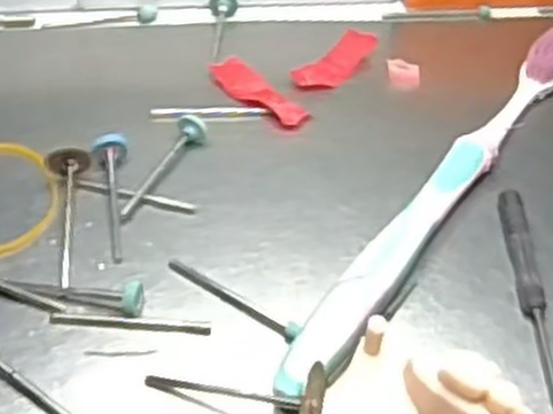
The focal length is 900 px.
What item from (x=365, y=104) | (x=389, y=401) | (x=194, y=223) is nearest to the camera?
(x=389, y=401)

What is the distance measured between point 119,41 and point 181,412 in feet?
0.53

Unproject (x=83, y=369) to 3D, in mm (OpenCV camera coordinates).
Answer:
(-51, 42, 245)

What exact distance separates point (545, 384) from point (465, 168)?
0.07 metres

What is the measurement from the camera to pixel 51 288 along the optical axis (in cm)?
26.0

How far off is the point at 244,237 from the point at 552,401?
0.10 metres

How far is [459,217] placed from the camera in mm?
286

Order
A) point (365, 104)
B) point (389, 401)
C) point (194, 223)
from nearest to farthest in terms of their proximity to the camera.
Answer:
1. point (389, 401)
2. point (194, 223)
3. point (365, 104)

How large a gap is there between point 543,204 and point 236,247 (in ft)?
0.33

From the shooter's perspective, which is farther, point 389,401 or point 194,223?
point 194,223

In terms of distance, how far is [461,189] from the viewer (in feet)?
0.92

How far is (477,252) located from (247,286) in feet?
0.23

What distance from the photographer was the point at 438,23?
364 millimetres

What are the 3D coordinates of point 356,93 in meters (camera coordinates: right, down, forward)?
(0.029, -0.041, 0.325)

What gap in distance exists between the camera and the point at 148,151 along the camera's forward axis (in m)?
0.30

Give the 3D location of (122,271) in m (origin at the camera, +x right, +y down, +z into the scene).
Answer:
(-0.045, 0.018, 0.265)

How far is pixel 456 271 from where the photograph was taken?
0.27 metres

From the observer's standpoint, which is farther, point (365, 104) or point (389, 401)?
point (365, 104)

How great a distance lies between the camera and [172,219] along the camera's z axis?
280mm

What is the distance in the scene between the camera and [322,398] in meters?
0.23

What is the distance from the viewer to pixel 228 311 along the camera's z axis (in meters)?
0.26

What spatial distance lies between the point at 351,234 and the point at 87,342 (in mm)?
84
